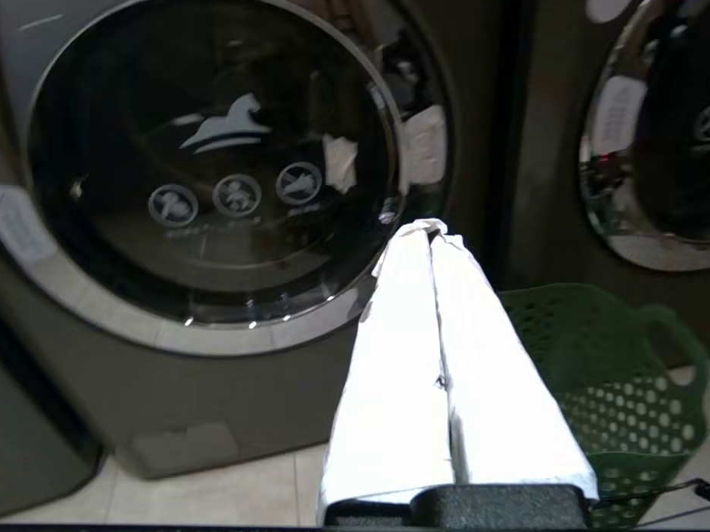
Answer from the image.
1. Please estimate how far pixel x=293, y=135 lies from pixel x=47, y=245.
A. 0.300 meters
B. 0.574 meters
A. 0.300 meters
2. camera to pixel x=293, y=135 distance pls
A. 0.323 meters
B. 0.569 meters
B. 0.569 meters
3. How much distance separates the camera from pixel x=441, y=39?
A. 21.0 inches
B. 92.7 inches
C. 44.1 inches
A. 21.0 inches
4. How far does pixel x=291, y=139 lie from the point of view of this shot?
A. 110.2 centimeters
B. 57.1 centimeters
B. 57.1 centimeters
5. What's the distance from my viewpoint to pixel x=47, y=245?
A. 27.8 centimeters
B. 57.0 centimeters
B. 57.0 centimeters
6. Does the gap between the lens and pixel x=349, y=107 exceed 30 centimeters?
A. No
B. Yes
B. Yes
